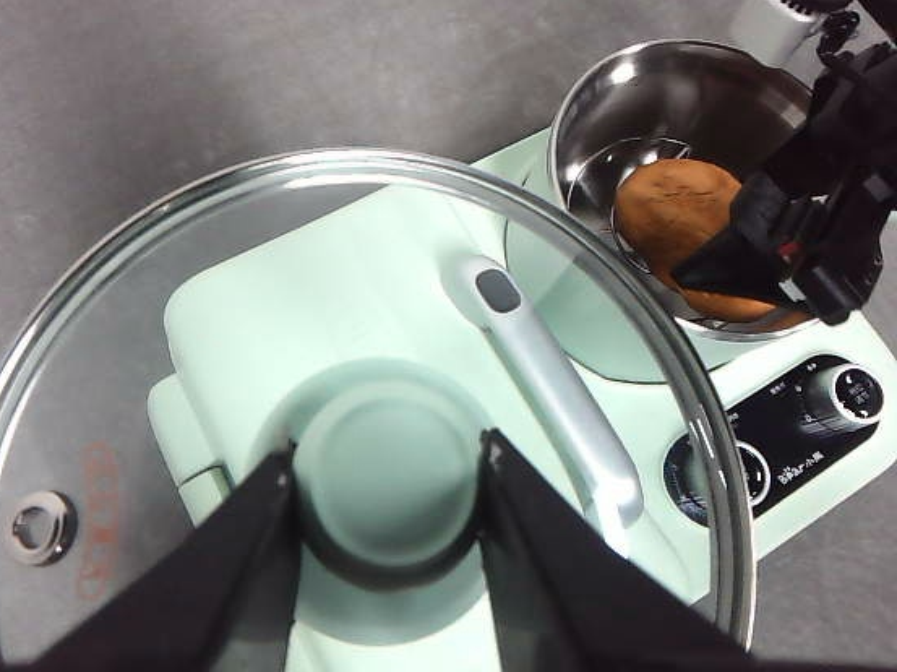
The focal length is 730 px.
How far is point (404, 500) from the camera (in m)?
0.106
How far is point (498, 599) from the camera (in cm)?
10.5
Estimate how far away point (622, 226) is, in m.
0.369
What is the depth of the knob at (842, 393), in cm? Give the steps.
True size ≈ 3.5 cm
Endpoints: (842, 364), (842, 430)
Size in pixels = 430 - 364 = 66 px
Depth = focal length · true size / size in pixels = 730 · 3.5 / 66 = 38.7 cm
